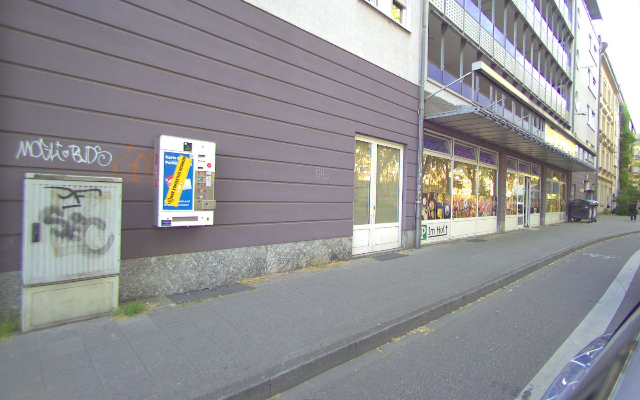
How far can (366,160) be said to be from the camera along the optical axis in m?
7.01

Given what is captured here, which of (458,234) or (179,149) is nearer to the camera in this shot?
(179,149)

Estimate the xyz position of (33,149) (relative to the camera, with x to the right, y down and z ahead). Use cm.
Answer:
(-276, -44, 324)

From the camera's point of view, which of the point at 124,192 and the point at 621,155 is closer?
the point at 124,192

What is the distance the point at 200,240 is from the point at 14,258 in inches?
72.0

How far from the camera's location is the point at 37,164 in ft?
10.6

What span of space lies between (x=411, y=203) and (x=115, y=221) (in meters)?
6.37

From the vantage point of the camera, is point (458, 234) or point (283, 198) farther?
point (458, 234)

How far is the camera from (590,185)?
27.4 metres

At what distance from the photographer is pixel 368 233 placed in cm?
709

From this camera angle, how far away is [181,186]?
3962 millimetres

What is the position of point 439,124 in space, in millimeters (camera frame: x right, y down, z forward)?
(3326, -1857, 8914)

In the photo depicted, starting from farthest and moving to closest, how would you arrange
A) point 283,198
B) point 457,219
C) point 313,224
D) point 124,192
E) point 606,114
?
point 606,114
point 457,219
point 313,224
point 283,198
point 124,192

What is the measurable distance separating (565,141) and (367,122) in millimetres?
11735

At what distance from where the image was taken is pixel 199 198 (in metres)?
4.08

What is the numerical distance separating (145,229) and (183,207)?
19.9 inches

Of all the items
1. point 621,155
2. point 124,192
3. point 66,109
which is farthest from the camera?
point 621,155

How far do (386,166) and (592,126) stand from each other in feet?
92.7

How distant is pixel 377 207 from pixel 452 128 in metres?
3.94

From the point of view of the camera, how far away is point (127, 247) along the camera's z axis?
3789 millimetres

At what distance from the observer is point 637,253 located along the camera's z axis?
370 inches

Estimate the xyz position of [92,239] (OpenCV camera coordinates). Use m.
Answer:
(-2.22, 0.41, 3.28)

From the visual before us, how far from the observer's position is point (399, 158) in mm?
7925
